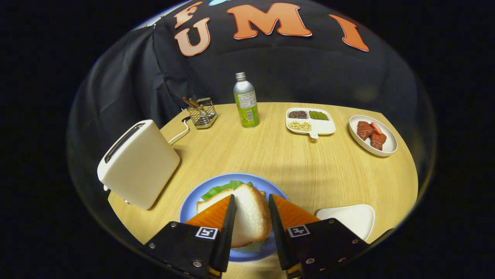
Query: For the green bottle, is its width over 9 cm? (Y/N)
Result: N
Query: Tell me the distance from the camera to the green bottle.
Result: 34.3 cm from the camera.
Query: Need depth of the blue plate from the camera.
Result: I'd estimate 17.9 cm.
